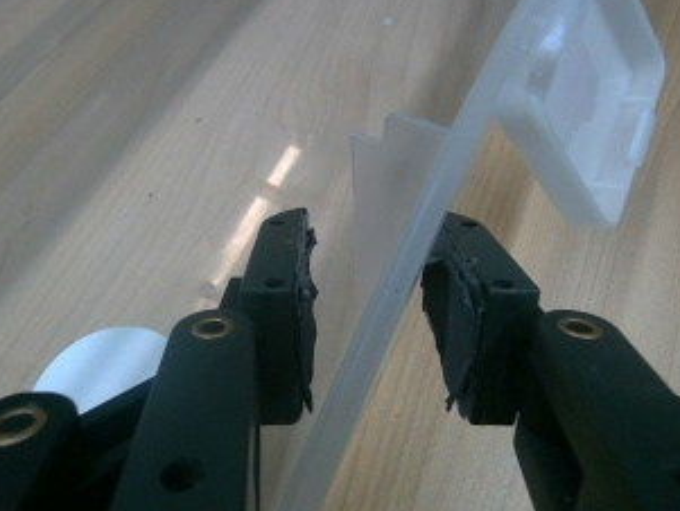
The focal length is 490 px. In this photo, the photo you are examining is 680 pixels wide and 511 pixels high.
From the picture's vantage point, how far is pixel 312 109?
222 millimetres

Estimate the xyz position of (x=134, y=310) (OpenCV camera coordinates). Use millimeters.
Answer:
(-76, 20, 180)

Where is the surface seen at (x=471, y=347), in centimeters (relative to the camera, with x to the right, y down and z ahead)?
(2.2, 1.5, 8.1)

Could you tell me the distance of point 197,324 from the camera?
0.078 m

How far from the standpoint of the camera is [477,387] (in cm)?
8.2

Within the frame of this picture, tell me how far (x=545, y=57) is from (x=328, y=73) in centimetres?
14.1

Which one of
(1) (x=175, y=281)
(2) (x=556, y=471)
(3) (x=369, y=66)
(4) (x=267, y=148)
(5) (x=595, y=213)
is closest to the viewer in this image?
(2) (x=556, y=471)

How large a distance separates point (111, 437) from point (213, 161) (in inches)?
6.27

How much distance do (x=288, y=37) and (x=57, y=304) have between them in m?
0.163

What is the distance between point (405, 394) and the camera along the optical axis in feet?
0.537

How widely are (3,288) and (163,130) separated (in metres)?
0.092

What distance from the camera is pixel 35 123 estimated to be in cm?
22.3

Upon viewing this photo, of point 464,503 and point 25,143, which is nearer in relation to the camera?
point 464,503

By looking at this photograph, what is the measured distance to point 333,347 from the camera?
6.78 inches

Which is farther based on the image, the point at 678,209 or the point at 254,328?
the point at 678,209

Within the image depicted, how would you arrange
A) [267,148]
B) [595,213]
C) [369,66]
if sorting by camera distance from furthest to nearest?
1. [369,66]
2. [267,148]
3. [595,213]

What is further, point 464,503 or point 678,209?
point 678,209

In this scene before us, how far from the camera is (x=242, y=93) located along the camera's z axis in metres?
0.228

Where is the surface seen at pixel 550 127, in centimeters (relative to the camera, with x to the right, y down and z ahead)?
(4.8, -2.9, 11.3)

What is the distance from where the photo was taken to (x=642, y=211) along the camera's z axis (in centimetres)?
19.4

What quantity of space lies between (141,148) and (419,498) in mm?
178

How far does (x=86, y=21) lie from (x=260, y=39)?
9.4 cm

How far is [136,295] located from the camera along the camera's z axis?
18.3 centimetres
